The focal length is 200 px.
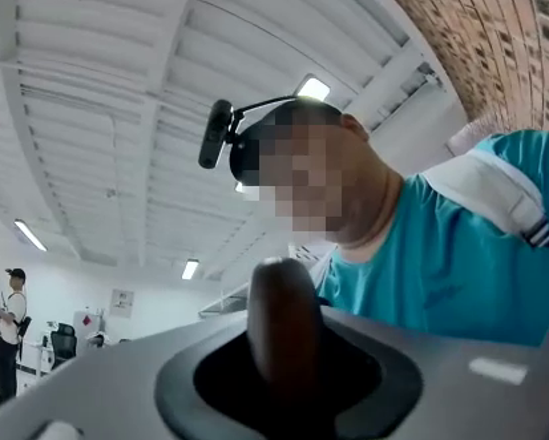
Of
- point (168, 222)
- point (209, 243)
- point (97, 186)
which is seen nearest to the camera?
point (97, 186)

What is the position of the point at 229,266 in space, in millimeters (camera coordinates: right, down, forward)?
(-1092, 1134, 4739)

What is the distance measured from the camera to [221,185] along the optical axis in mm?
2478

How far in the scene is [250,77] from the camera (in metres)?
1.40

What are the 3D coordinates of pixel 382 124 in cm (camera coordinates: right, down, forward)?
(119.7, -105.4, 192.7)

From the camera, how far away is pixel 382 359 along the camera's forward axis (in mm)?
57

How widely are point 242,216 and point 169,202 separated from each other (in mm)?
1117

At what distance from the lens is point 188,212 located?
287.2 centimetres

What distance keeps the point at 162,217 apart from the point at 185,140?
158.0cm

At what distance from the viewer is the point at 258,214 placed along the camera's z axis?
3089 mm

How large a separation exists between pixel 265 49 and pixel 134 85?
3.623 feet

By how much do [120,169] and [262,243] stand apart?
2.59 m

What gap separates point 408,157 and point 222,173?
6.910 ft

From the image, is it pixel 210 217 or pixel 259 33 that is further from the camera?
pixel 210 217

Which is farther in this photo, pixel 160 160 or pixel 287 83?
pixel 160 160

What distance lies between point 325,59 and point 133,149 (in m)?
2.05

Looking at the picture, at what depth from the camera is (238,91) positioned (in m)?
1.49

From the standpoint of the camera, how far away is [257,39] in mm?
1144

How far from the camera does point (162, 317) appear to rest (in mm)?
3844

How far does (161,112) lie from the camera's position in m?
1.53

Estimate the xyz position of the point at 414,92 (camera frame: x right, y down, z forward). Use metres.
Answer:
(1.458, -1.315, 1.606)

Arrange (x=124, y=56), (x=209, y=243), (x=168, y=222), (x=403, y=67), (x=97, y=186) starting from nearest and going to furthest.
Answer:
(x=124, y=56)
(x=403, y=67)
(x=97, y=186)
(x=168, y=222)
(x=209, y=243)

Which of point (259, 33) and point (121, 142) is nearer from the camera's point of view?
point (259, 33)
